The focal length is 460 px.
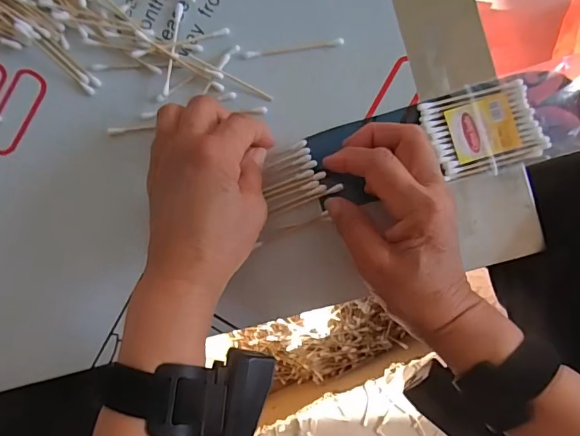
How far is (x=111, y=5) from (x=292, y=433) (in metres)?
0.697

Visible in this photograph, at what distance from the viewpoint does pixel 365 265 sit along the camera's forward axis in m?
0.269

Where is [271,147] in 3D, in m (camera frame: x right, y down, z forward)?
(-0.013, -0.051, 0.331)

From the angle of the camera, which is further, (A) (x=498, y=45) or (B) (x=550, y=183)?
(A) (x=498, y=45)

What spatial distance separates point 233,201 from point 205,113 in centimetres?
6.6

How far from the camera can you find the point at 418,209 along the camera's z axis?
252 millimetres

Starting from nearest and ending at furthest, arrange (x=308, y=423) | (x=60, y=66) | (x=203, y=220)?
(x=203, y=220), (x=60, y=66), (x=308, y=423)

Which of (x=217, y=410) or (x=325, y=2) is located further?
(x=325, y=2)

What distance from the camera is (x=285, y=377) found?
77.2 cm

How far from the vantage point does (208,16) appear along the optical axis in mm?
344

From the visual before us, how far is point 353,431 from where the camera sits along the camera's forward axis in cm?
77.4

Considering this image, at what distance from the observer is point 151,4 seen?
34.7cm

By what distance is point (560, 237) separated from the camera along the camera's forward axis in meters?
0.310

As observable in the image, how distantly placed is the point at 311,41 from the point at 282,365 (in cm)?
58.1

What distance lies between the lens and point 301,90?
1.094 ft

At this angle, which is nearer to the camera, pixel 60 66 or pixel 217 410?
pixel 217 410

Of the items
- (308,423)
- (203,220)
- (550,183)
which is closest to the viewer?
(203,220)

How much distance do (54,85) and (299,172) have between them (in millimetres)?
201

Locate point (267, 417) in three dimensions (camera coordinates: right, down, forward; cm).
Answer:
(-3.5, 31.3, 71.7)

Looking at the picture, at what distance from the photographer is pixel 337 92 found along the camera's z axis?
1.094 ft

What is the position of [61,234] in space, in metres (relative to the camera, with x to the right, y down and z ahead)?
(-0.181, 0.013, 0.363)

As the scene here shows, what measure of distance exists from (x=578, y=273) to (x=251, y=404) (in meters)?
0.226

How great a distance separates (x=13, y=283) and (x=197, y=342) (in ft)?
0.663
